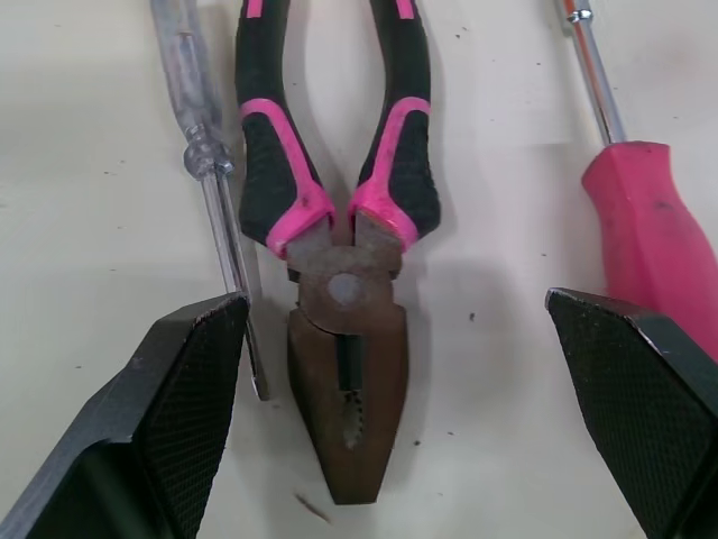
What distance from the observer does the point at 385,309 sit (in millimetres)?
95

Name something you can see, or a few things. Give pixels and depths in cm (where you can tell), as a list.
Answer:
- pink screwdriver (649,219): 10.0 cm
- clear tester screwdriver (212,195)
- pink-and-black pliers (342,270): 9.6 cm

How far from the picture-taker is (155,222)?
10.9 centimetres

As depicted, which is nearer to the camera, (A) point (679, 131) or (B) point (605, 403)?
(B) point (605, 403)

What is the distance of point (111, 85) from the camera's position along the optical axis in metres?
0.121

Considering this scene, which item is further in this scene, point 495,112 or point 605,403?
point 495,112

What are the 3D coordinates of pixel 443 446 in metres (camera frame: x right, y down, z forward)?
(0.019, 0.040, 0.097)

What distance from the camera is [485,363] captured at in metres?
0.104

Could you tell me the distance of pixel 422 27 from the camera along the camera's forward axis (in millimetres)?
123

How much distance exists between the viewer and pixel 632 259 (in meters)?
0.098

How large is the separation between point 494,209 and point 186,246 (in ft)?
0.261

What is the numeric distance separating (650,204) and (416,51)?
0.071m

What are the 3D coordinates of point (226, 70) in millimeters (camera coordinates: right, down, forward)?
(-37, -56, 123)

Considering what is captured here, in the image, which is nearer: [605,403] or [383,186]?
[605,403]

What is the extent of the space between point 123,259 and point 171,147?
3.2 centimetres

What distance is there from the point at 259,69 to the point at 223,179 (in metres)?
0.030

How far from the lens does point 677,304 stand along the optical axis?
0.296 feet

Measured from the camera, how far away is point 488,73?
0.131 metres
